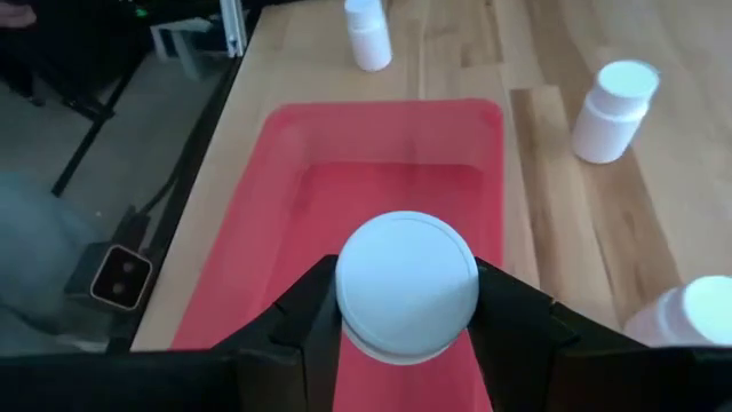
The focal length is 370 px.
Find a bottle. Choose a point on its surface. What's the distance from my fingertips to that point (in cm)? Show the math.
Where the fingertips would meet: pixel (409, 268), depth ≈ 10.9 cm
Bottle: pixel (370, 40), depth ≈ 38.2 cm
Ahead = object depth - fingertip depth = 38.2 - 10.9 = 27.3 cm
Right of the fingertips ≈ -1.5 cm
Down from the fingertips ≈ -18.9 cm
Straight-line distance = sqrt(ahead^2 + right^2 + down^2) = sqrt(27.3^2 + (-1.5)^2 + (-18.9)^2) = 33.2 cm
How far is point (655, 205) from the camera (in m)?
0.269
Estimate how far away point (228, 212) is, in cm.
27.1
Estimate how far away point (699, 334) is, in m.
0.166
